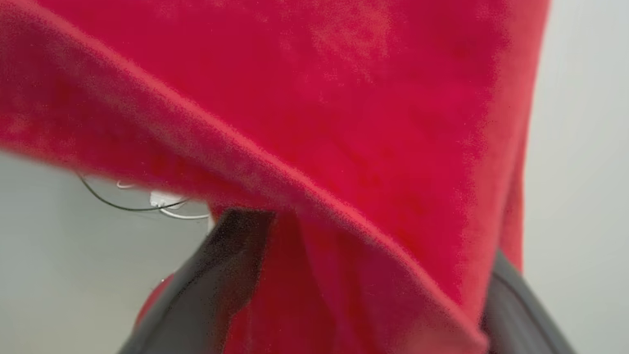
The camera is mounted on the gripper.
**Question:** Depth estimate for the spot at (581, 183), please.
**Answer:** I'd estimate 51.1 centimeters.

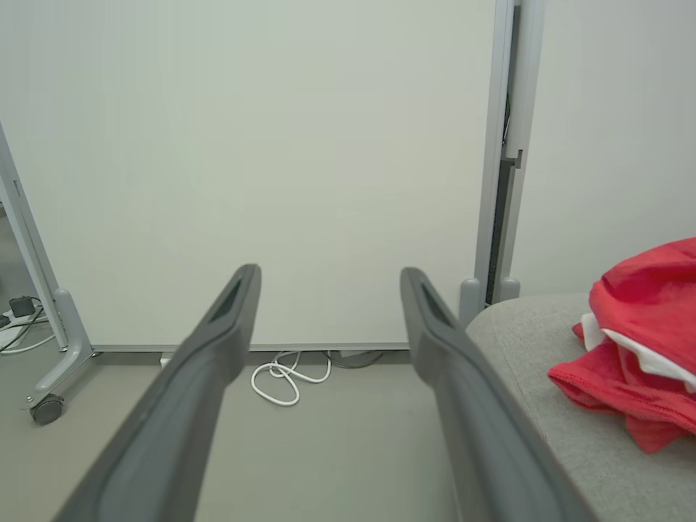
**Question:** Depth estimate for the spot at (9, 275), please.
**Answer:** I'd estimate 160.3 centimeters.

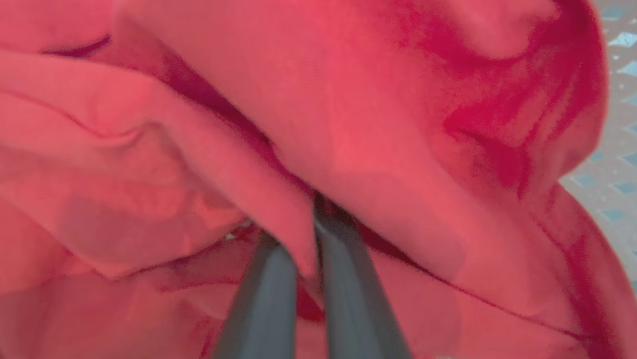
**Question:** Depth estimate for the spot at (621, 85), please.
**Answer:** I'd estimate 11.8 centimeters.

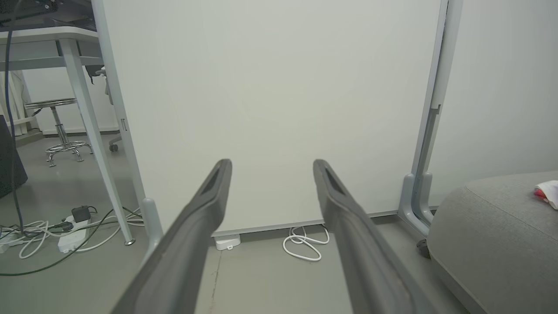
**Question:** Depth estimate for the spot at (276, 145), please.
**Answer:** I'd estimate 70.0 centimeters.

